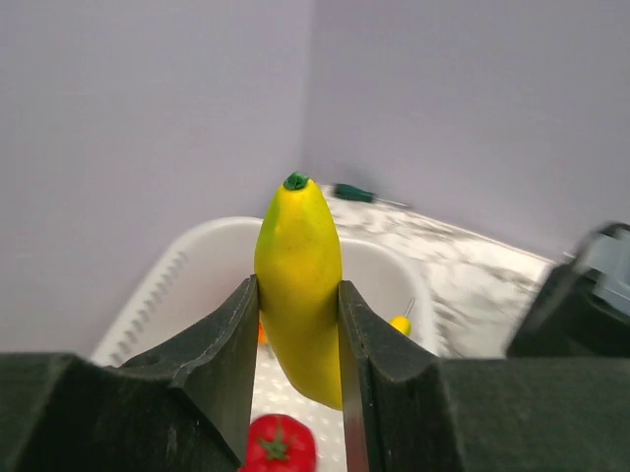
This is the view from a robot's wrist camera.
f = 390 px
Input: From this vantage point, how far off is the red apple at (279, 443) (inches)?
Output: 14.1
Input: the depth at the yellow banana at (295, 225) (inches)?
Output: 4.9
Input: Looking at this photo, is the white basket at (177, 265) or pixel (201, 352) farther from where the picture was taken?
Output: white basket at (177, 265)
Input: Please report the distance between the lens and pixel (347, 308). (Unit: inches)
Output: 4.5
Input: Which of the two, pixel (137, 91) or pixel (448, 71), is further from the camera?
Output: pixel (448, 71)
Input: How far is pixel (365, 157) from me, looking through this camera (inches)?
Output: 29.4
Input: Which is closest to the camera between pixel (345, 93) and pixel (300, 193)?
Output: pixel (300, 193)
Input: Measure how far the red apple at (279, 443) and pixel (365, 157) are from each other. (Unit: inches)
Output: 21.3
